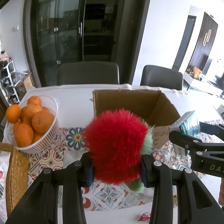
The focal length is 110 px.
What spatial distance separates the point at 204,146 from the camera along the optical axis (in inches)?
3.08

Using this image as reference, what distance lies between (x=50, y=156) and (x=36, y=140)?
79 mm

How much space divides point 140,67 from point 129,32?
1.821 ft

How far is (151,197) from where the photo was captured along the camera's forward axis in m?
0.23

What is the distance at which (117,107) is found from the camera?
36.3 cm

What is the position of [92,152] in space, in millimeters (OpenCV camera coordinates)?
(-17, 35, 85)

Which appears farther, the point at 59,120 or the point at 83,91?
the point at 83,91

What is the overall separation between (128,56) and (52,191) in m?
1.72

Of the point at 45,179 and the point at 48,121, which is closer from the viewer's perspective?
the point at 45,179

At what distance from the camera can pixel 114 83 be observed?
0.62 metres

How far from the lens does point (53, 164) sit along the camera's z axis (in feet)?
0.93

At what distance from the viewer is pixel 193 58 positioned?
1.89m

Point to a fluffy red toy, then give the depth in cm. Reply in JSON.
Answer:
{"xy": [116, 145], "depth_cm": 8.0}

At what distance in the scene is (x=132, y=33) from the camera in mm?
1186

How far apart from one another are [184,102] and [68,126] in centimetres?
67.8

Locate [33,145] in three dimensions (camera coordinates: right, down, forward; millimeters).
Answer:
(-239, 98, 245)

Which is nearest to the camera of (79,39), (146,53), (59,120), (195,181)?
(195,181)

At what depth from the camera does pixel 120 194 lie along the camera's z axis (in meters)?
0.24
